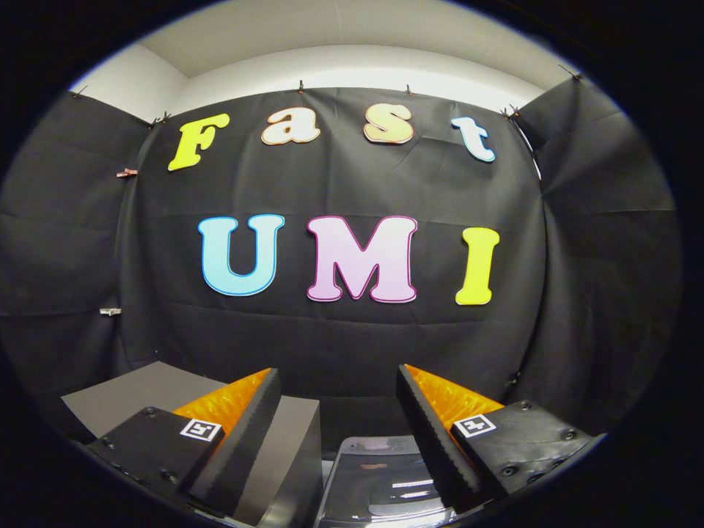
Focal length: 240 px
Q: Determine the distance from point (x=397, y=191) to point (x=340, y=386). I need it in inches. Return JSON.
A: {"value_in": 32.0}
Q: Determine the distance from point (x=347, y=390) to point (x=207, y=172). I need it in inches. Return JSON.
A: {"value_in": 42.4}
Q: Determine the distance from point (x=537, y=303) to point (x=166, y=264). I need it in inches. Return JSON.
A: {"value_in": 61.1}
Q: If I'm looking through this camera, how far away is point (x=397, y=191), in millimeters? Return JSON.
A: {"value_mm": 750}
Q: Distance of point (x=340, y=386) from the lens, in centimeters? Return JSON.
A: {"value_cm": 75.9}
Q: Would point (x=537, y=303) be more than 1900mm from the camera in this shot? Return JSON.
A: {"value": false}
